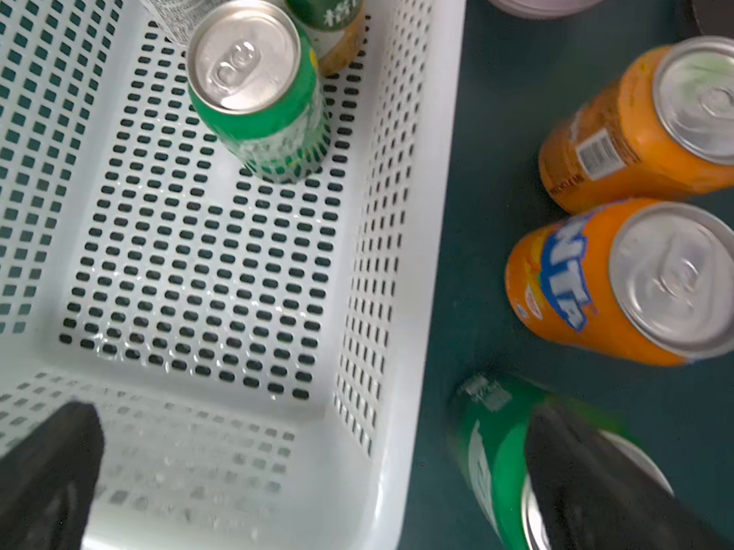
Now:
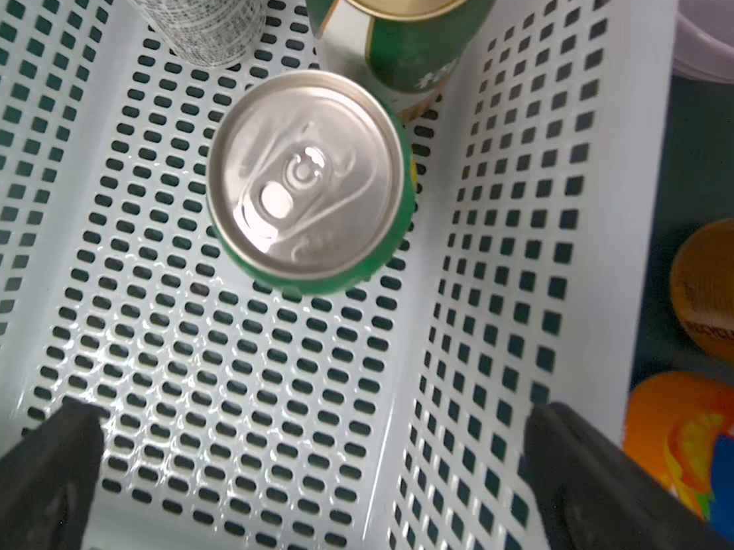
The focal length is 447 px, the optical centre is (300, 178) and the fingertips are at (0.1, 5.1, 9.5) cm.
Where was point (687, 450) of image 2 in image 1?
[533, 253]
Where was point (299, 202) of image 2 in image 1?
[241, 73]
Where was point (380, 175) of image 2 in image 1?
[286, 52]
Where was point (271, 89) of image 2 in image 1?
[220, 15]
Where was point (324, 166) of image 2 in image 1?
[254, 51]
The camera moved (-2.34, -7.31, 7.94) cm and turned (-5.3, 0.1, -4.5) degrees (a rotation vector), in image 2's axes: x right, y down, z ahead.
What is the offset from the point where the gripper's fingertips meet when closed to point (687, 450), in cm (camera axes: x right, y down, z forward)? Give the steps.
Same point in image 1: (533, 253)
Lens distortion: small
Corrected for the turn = (533, 253) rotated by (5.3, -0.1, 4.5) degrees = (524, 229)
Parallax in y = 229 - 450 = -221 px
Pixels from centre = 229 - 178 = 51 px
Depth = (focal length * move down - pixels from centre * move ahead) / parallax = (447 * (-7.31) - 51 * 7.94) / (-221) = (-3267.57 - 404.94) / (-221) = -3672.51 / (-221) = 16.6 cm
Right of the camera ≈ 14.4 cm
Down from the camera ≈ 9.5 cm
From the fingertips = (right, down, depth) - fingertips = (14.4, 9.5, 16.6) - (0.1, 5.1, 9.5) = (14.3, 4.4, 7.1) cm
Between the fingers? no
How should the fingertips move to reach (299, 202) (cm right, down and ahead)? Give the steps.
Same point in image 1: (241, 73)
Lens distortion: small
Corrected for the turn = (241, 73) rotated by (5.3, -0.1, 4.5) degrees = (249, 24)
Parallax in y = 24 - 202 = -178 px
Pixels from centre = 24 - 178 = -154 px
Depth = (focal length * move down - pixels from centre * move ahead) / parallax = (447 * (-7.31) - (-154) * 7.94) / (-178) = (-3267.57 - (-1222.76)) / (-178) = -2044.81 / (-178) = 11.5 cm
Right of the camera = (x - centre x) * depth / focal length = (299 - 300) * 11.5 / 447 = 0.0 cm
Down from the camera = (y - centre y) * depth / focal length = (202 - 178) * 11.5 / 447 = 0.6 cm
From the fingertips = (right, down, depth) - fingertips = (0.0, 0.6, 11.5) - (0.1, 5.1, 9.5) = (-0.1, -4.5, 2.0) cm
Between the fingers? no
